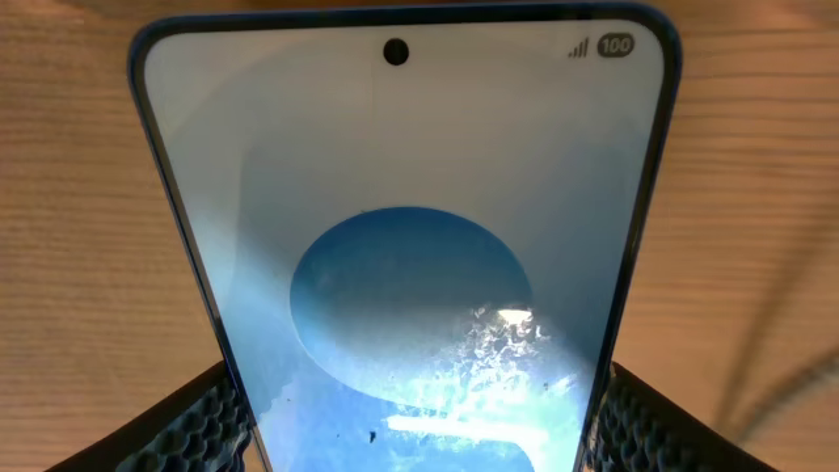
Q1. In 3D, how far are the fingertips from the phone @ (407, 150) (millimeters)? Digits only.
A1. 55

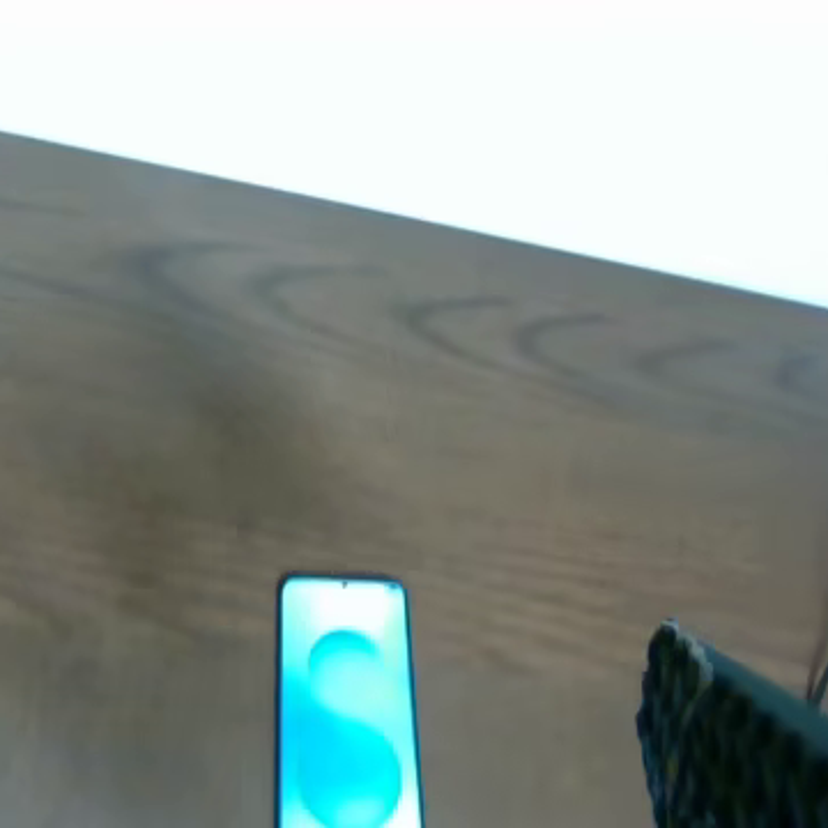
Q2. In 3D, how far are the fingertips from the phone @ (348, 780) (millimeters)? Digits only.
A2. 324

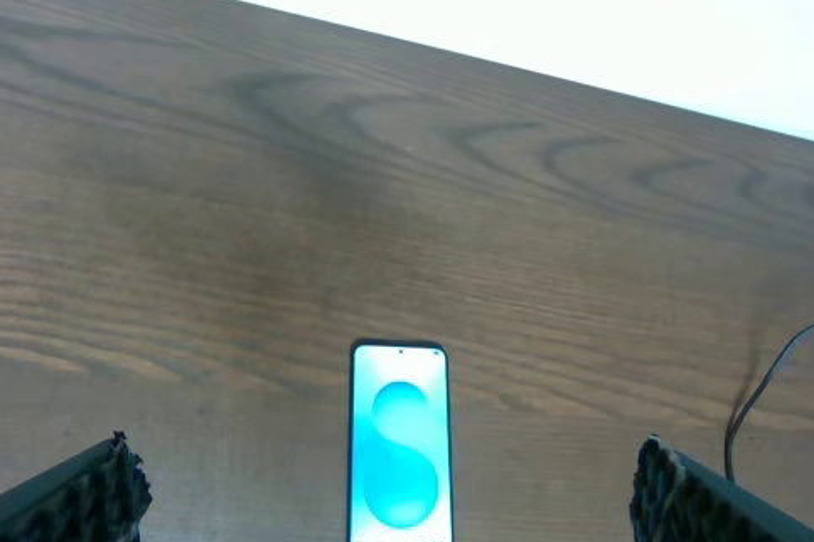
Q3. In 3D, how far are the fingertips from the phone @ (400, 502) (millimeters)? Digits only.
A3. 315

